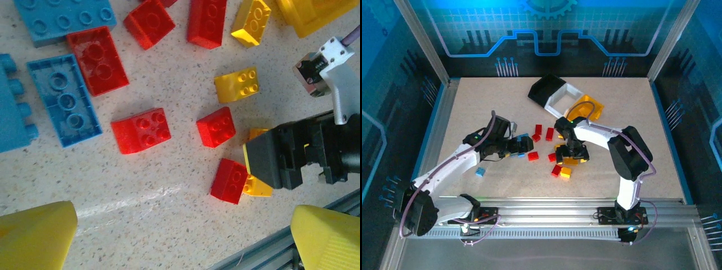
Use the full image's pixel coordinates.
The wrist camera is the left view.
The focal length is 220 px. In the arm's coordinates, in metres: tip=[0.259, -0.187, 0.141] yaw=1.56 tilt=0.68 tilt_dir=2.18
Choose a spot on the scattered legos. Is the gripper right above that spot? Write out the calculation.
Scattered legos: pixel (140, 130)
Going straight down, the gripper lands at: (106, 160)
Error right in the image ≈ 0.026 m
Error up in the image ≈ 0.028 m
Image right, in the arm's axes = (cos(yaw), sin(yaw)) = (cos(1.56), sin(1.56)) = (0.011, 1.000)
Image up, in the arm's axes = (-sin(yaw), cos(yaw)) = (-1.000, 0.011)
Move = error right × image right + error up × image up = 0.026 × (0.011, 1.000) + 0.028 × (-1.000, 0.011) = (-0.028, 0.026) m
New position = tip + move = (0.259, -0.187) + (-0.028, 0.026) = (0.231, -0.161) m
Distance to move = √((-0.028)² + 0.026²) = 0.038 m
Lined up (within 0.02 m)? 0.038 ≥ 0.02, so no
